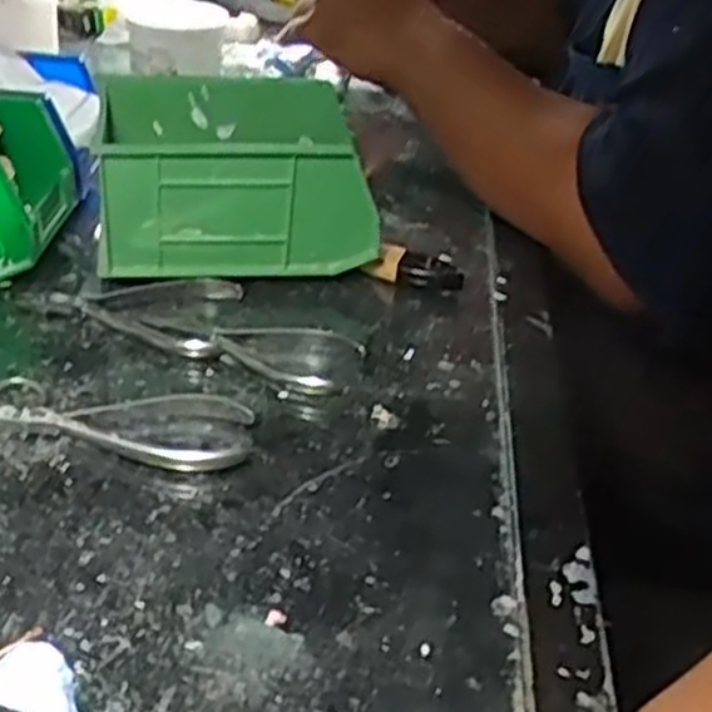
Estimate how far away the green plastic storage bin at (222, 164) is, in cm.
63.7
